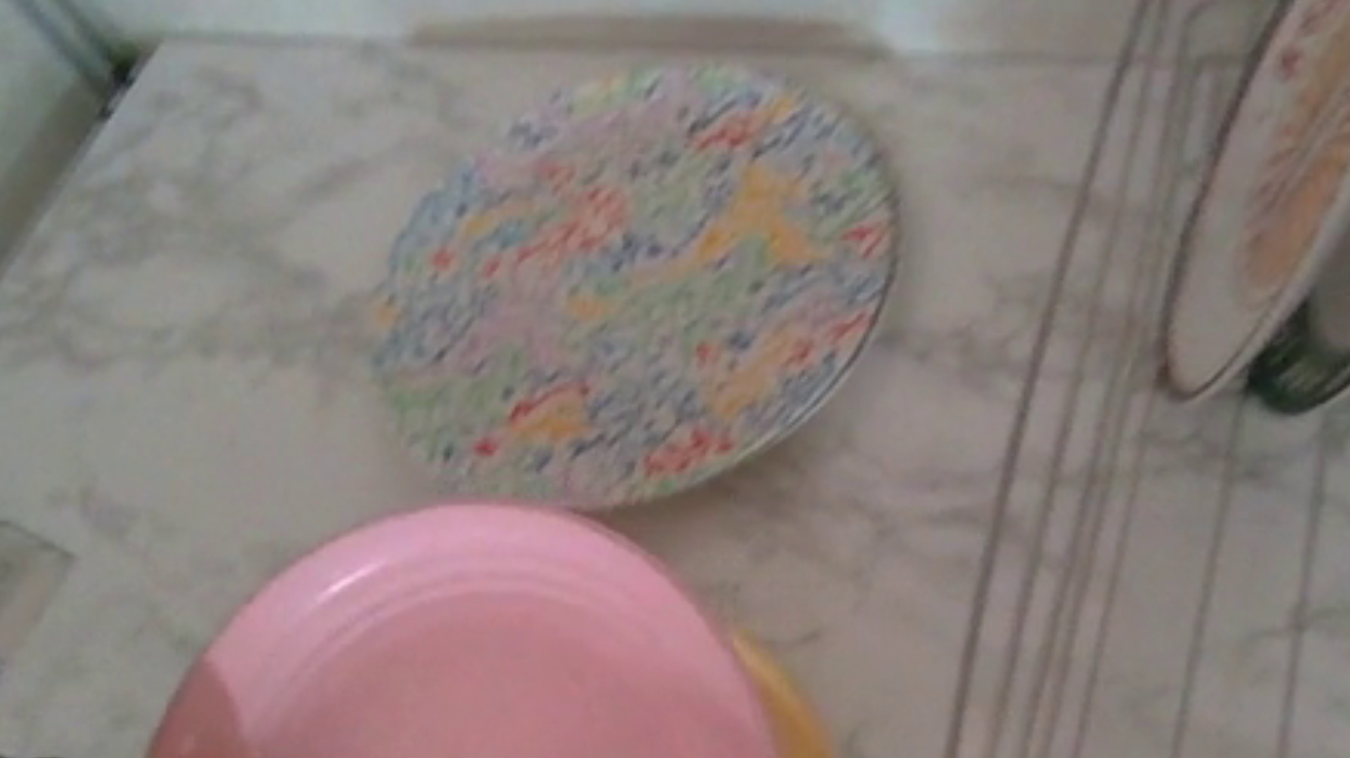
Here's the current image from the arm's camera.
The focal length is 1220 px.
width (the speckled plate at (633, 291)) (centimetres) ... 25.0
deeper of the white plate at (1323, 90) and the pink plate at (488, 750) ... white plate
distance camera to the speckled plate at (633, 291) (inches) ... 22.1
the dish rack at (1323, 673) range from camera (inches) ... 16.2
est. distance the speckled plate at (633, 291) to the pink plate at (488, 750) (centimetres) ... 27.3
